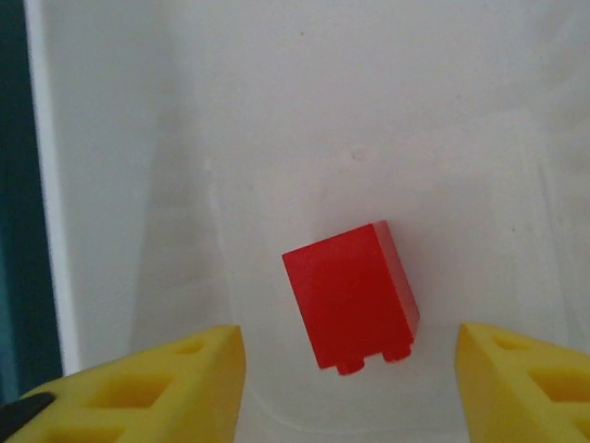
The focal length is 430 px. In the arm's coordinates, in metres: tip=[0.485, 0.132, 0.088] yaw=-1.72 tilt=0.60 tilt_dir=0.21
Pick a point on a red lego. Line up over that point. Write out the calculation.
Red lego: pixel (349, 294)
Going straight down, the gripper lands at: (375, 314)
Error right in the image ≈ -0.008 m
Error up in the image ≈ 0.006 m
Image right, in the arm's axes = (cos(yaw), sin(yaw)) = (cos(-1.72), sin(-1.72)) = (-0.149, -0.989)
Image up, in the arm's axes = (-sin(yaw), cos(yaw)) = (0.989, -0.149)
Move = error right × image right + error up × image up = -0.008 × (-0.149, -0.989) + 0.006 × (0.989, -0.149) = (0.007, 0.007) m
Goal = tip + move = (0.485, 0.132) + (0.007, 0.007) = (0.492, 0.139) m
Length of the move = √(0.007² + 0.007²) = 0.010 m
Lined up to begin with (within 0.02 m)? 0.010 < 0.02, so yes
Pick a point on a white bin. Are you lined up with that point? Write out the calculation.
White bin: pixel (130, 88)
Going straight down, the gripper lands at: (375, 314)
Error right in the image ≈ -0.091 m
Error up in the image ≈ 0.078 m
Image right, in the arm's axes = (cos(yaw), sin(yaw)) = (cos(-1.72), sin(-1.72)) = (-0.149, -0.989)
Image up, in the arm's axes = (-sin(yaw), cos(yaw)) = (0.989, -0.149)
Move = error right × image right + error up × image up = -0.091 × (-0.149, -0.989) + 0.078 × (0.989, -0.149) = (0.091, 0.078) m
Goal = tip + move = (0.485, 0.132) + (0.091, 0.078) = (0.576, 0.210) m
Length of the move = √(0.091² + 0.078²) = 0.120 m
Lined up (within 0.02 m)? 0.120 ≥ 0.02, so no
